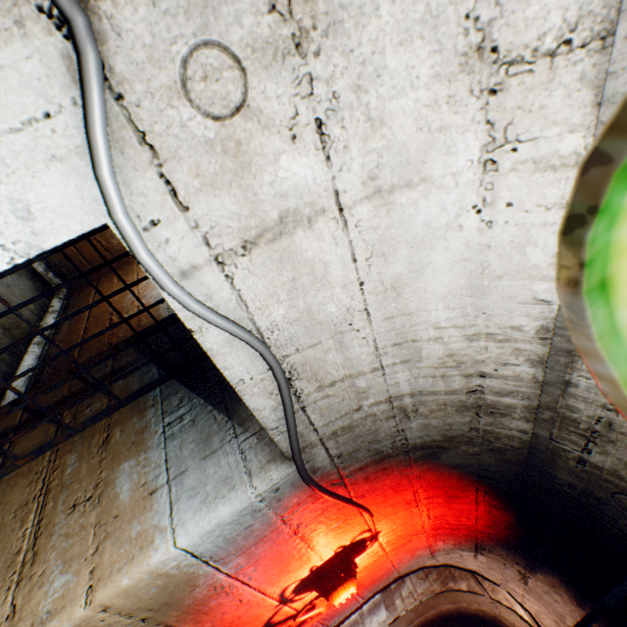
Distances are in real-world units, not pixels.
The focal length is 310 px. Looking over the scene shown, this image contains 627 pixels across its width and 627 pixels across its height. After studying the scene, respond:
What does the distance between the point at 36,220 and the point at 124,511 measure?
133 cm

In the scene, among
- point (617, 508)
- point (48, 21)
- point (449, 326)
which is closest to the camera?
point (48, 21)

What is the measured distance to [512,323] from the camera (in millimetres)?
887

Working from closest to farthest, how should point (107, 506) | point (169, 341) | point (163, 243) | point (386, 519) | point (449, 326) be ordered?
point (163, 243) < point (449, 326) < point (107, 506) < point (386, 519) < point (169, 341)

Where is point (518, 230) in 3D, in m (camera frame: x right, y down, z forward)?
(0.47, -0.19, 0.72)

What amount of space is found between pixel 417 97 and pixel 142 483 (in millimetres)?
1770

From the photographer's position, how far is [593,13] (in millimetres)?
469

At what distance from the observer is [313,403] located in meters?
1.13

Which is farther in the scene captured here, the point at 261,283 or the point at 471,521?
the point at 471,521

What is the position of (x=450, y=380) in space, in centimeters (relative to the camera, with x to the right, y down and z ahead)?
(49, 24, 112)

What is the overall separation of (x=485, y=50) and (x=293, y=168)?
394 millimetres

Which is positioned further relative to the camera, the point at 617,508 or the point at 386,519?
the point at 386,519

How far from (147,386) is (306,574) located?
1.45m

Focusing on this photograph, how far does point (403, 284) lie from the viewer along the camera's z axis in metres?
0.89

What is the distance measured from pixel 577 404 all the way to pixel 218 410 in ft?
4.88

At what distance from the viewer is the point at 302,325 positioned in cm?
93

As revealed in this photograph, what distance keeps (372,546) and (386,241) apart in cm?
213

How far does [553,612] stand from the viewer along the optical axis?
7.45ft

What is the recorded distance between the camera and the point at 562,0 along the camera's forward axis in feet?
1.55

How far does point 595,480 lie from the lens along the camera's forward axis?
1.14m

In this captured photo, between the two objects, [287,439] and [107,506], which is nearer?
[287,439]

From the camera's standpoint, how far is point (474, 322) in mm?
934

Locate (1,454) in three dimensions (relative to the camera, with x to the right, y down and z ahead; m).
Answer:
(-1.92, 0.87, 1.93)
